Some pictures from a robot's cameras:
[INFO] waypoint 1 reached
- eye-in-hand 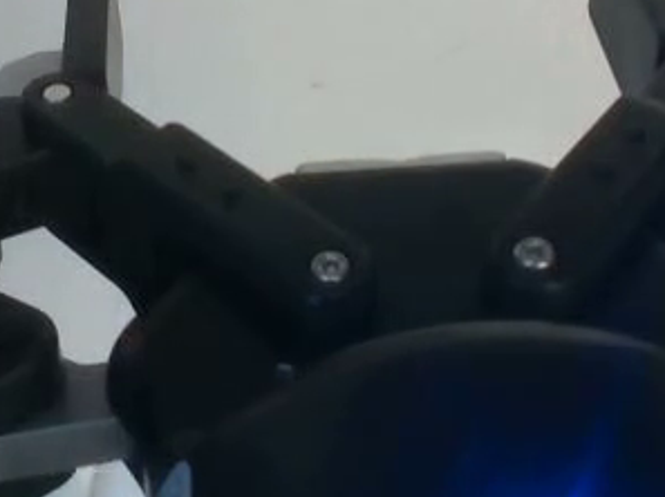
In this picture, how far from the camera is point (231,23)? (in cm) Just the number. 62.4
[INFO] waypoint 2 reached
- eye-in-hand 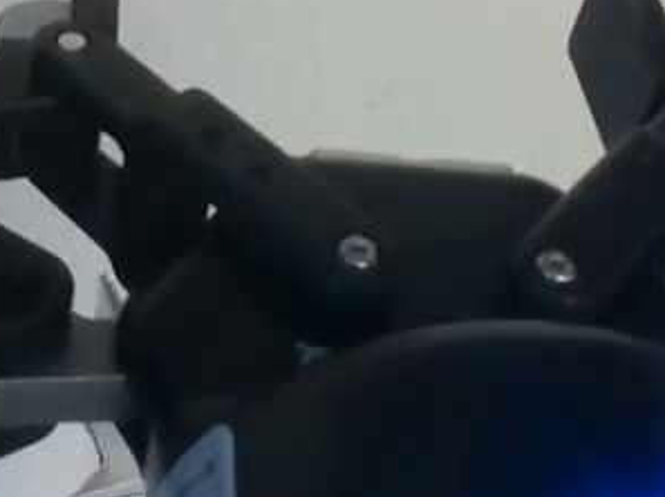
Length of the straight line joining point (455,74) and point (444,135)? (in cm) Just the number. 3.9
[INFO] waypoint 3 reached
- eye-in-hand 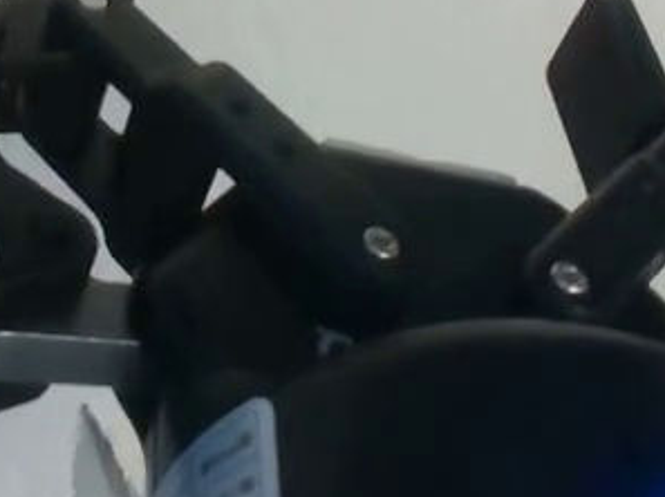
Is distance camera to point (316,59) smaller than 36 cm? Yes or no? No.
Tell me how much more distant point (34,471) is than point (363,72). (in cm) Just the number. 11.7
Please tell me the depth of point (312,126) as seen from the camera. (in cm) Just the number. 58.1
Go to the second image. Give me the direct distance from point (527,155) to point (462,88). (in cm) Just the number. 6.4
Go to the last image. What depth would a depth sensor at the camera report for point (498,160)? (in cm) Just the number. 62.7
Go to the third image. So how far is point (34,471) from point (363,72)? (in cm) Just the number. 27.4
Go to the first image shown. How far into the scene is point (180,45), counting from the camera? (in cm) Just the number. 62.7
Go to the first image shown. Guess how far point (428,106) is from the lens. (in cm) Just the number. 69.0
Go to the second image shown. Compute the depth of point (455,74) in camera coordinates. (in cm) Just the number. 65.7
